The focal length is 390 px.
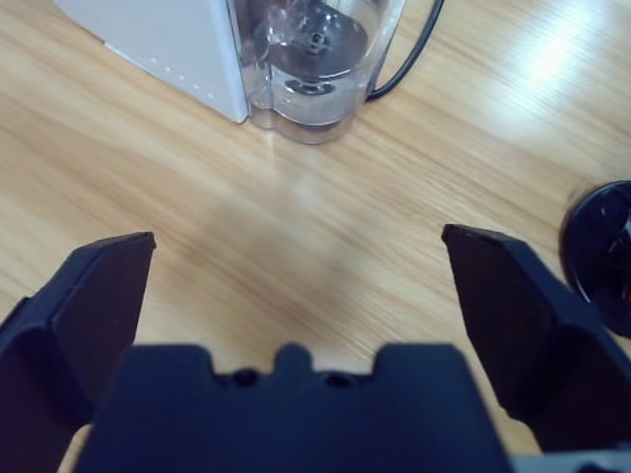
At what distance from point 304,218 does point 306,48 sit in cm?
10.9

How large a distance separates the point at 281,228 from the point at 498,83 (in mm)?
199

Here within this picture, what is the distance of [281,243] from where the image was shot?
0.867 ft

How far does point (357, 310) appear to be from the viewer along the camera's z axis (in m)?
0.256

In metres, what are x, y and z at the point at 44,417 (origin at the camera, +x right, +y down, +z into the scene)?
(-0.053, 0.035, 0.072)

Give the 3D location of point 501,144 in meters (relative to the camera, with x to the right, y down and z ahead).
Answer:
(0.134, -0.067, 0.295)

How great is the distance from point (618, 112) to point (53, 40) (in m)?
0.434

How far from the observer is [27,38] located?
294 mm

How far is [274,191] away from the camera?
27.4 cm

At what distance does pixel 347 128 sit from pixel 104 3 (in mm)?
173

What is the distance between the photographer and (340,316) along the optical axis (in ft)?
0.833

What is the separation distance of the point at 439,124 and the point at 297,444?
0.288 m

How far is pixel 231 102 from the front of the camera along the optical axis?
0.260m

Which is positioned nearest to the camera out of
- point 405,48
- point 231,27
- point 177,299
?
point 231,27

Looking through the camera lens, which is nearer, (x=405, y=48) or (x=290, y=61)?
(x=290, y=61)

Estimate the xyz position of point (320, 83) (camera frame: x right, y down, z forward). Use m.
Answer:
(0.003, -0.085, 0.222)

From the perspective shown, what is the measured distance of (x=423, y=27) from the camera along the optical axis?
31.8 cm

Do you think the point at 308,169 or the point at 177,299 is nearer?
the point at 177,299

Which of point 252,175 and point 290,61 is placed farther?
point 252,175

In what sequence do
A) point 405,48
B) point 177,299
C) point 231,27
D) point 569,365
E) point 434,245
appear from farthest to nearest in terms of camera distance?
point 405,48, point 434,245, point 177,299, point 231,27, point 569,365

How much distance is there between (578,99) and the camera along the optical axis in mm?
309

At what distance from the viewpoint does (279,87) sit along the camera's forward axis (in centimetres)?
23.3

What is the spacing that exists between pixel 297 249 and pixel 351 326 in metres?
0.062
